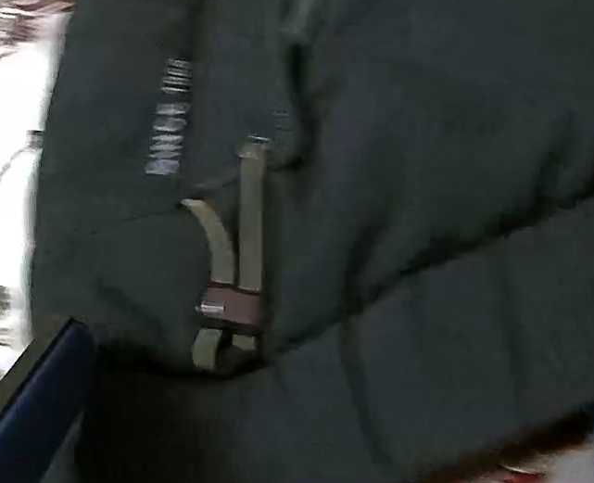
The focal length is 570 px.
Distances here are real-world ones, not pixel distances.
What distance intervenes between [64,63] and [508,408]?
0.208 metres

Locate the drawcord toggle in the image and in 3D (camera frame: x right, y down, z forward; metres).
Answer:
(235, 308), at (-0.013, 0.014, 0.119)

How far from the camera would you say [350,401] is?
102mm

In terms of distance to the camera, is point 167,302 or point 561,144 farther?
point 167,302

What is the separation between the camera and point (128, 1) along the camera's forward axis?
0.231 m

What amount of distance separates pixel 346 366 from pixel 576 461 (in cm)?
4.7

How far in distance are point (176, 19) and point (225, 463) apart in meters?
0.178

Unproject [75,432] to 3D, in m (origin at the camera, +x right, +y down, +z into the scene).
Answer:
(-0.048, 0.043, 0.113)

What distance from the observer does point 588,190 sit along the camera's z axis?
0.104 meters

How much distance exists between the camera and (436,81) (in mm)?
121

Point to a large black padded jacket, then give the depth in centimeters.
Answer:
(481,90), 11.6 centimeters

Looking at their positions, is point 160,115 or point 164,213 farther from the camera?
point 160,115

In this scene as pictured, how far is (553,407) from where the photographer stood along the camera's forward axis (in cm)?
8.6

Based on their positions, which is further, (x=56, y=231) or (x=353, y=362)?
(x=56, y=231)

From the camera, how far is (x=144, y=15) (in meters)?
0.221

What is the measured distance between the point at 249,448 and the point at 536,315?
0.058m

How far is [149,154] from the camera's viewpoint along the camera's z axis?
171 mm

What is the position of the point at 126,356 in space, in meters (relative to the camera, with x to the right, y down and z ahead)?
(-0.038, 0.026, 0.123)

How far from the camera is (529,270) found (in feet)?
0.320
